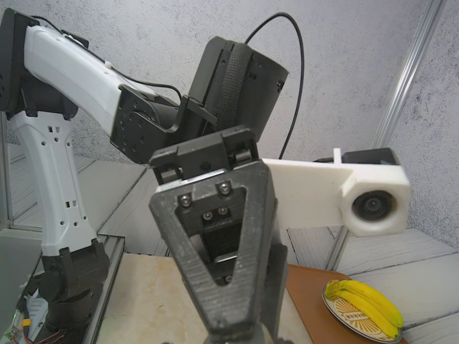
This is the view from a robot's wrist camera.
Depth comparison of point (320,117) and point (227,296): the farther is point (320,117).
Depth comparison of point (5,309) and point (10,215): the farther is point (10,215).
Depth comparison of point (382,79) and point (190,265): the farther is point (382,79).
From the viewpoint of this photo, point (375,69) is 724 millimeters away.
